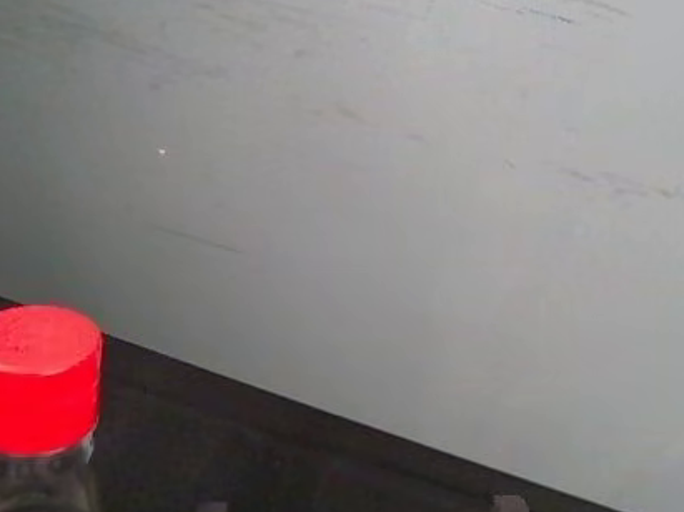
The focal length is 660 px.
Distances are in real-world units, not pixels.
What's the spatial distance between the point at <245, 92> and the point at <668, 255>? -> Somewhere around 0.443 metres.
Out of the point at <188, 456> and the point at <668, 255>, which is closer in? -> That's the point at <188, 456>.
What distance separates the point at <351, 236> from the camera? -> It's about 0.702 metres away.
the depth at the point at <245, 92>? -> It's about 0.672 metres away.
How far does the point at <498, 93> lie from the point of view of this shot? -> I'd estimate 0.617 metres.
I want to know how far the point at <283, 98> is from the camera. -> Roughly 0.666 metres from the viewpoint.
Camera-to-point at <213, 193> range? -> Somewhere near 0.719 metres.
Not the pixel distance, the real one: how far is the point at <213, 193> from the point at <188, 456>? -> Roughly 0.405 metres in a straight line.
